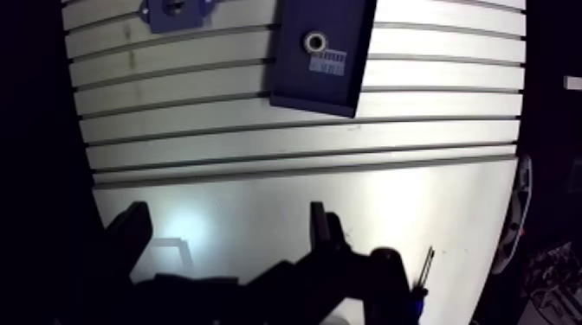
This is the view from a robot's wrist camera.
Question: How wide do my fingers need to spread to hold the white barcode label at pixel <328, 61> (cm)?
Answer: 4.8 cm

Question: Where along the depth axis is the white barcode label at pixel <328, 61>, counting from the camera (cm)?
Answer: 46.2 cm

